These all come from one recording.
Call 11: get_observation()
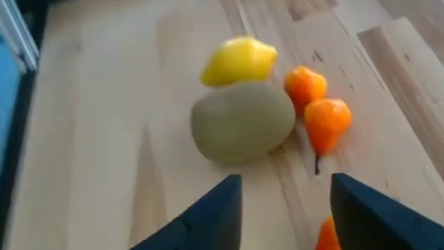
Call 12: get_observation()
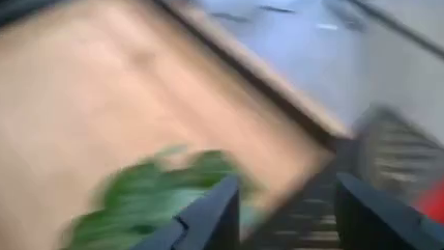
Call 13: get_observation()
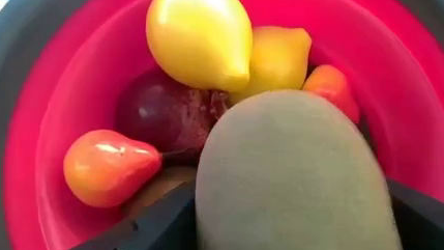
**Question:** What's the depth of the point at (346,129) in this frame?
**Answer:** 3.0 in

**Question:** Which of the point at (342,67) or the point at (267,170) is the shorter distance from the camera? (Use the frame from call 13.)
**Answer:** The point at (267,170)

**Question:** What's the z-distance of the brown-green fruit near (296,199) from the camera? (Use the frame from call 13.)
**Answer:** 2.6 in

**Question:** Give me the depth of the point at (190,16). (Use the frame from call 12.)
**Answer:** 21.0 in

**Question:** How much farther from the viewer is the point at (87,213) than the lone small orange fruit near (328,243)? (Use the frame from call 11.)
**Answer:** 3.4 in

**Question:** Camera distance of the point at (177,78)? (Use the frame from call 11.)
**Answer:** 12.3 in

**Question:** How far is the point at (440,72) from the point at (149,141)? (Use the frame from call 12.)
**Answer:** 63.4 in

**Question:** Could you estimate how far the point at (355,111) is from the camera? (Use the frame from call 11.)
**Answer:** 9.3 in

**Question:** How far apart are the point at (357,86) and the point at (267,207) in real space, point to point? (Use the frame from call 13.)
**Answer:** 4.7 in

